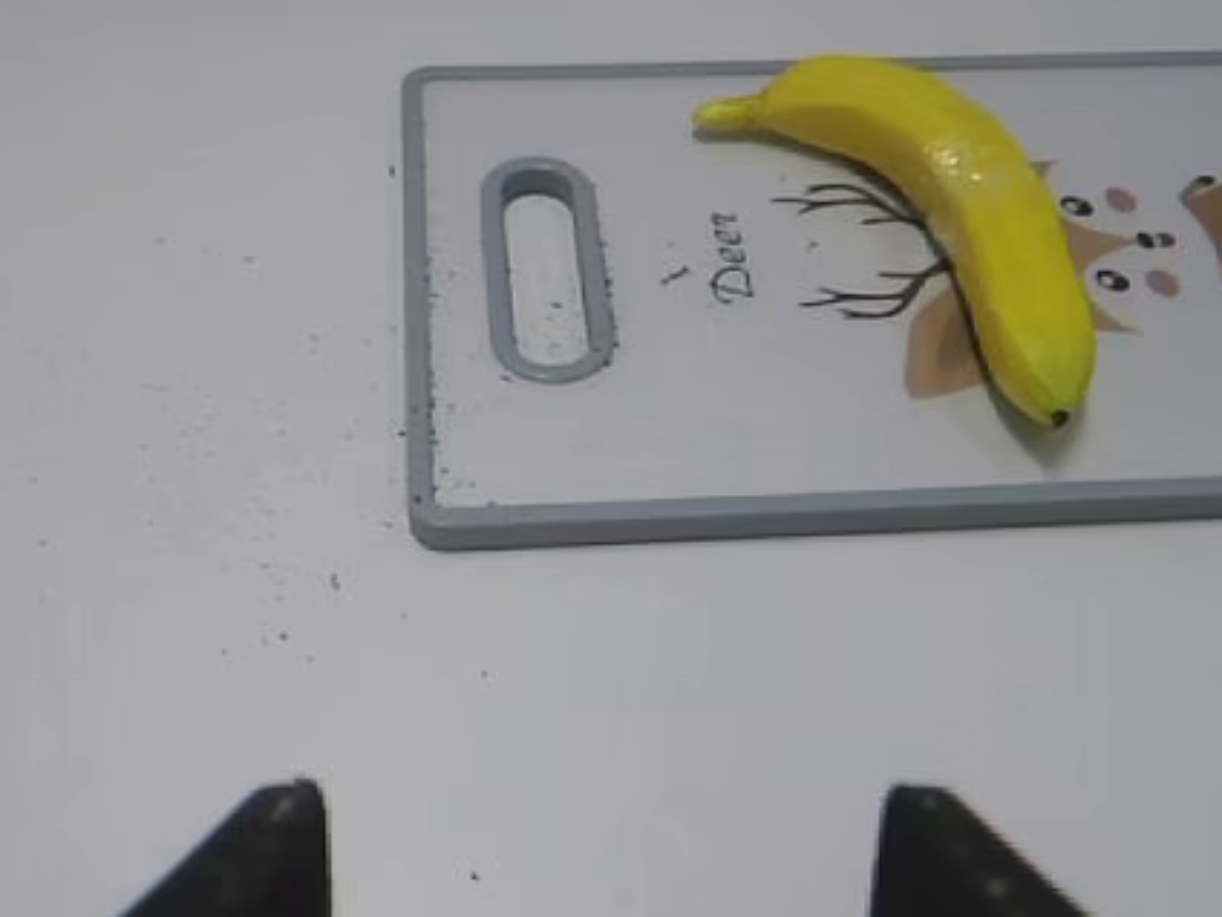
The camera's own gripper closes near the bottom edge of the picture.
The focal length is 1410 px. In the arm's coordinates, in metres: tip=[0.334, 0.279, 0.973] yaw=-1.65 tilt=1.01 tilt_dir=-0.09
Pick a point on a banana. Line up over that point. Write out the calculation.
Banana: at (892, 116)
Going straight down, the gripper lands: below the image
Gap right in the image ≈ 0.108 m
Gap up in the image ≈ 0.358 m
Image right, in the arm's axes = (cos(yaw), sin(yaw)) = (cos(-1.65), sin(-1.65)) = (-0.079, -0.997)
Image up, in the arm's axes = (-sin(yaw), cos(yaw)) = (0.997, -0.079)
Move = gap right · image right + gap up · image up = 0.108 · (-0.079, -0.997) + 0.358 · (0.997, -0.079) = (0.348, -0.136) m
Target = tip + move = (0.334, 0.279) + (0.348, -0.136) = (0.682, 0.143) m
Length of the move = √(0.348² + (-0.136)²) = 0.374 m
Lined up before moving (within 0.02 m)? 0.374 ≥ 0.02, so no
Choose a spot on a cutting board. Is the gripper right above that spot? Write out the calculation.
Cutting board: at (724, 341)
Going straight down, the gripper lands: below the image
Gap right in the image ≈ 0.050 m
Gap up in the image ≈ 0.277 m
Image right, in the arm's axes = (cos(yaw), sin(yaw)) = (cos(-1.65), sin(-1.65)) = (-0.079, -0.997)
Image up, in the arm's axes = (-sin(yaw), cos(yaw)) = (0.997, -0.079)
Move = gap right · image right + gap up · image up = 0.050 · (-0.079, -0.997) + 0.277 · (0.997, -0.079) = (0.272, -0.072) m
Target = tip + move = (0.334, 0.279) + (0.272, -0.072) = (0.606, 0.207) m
Length of the move = √(0.272² + (-0.072)²) = 0.281 m
Lined up (within 0.02 m)? 0.281 ≥ 0.02, so no
